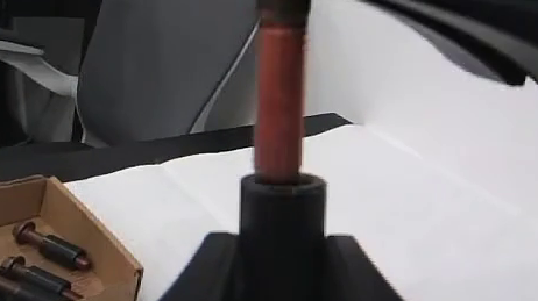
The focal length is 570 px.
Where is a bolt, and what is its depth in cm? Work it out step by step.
Position in the image: (57, 250)
Edge pixels: (14, 226), (90, 267)
Size in the image = √((90 - 14)² + (267 - 226)²) = 86 px
True size ≈ 7.3 cm
Distance = focal length × true size / size in the image = 570 × 7.3 / 86 = 48.4 cm
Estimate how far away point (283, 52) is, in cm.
9.8
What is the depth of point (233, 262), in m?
0.102
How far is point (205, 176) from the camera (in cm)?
66.3
